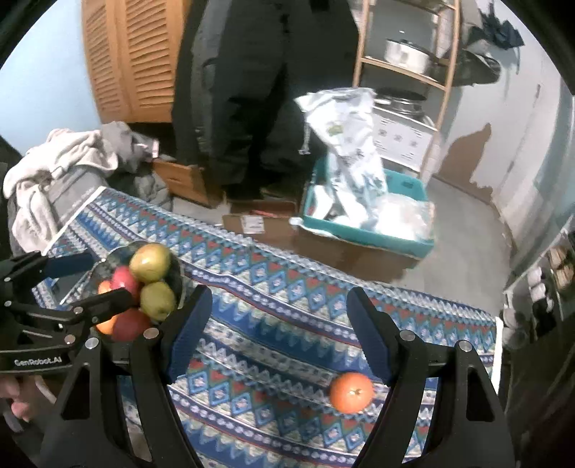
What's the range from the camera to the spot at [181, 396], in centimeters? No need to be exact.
23 centimeters
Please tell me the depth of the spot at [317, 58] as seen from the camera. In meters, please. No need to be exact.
0.43 meters
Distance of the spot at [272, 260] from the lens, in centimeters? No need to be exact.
39 centimeters
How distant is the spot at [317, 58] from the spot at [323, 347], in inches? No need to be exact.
25 inches
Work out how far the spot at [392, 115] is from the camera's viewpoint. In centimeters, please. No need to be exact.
53 centimeters
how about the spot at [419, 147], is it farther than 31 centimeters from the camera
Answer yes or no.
yes
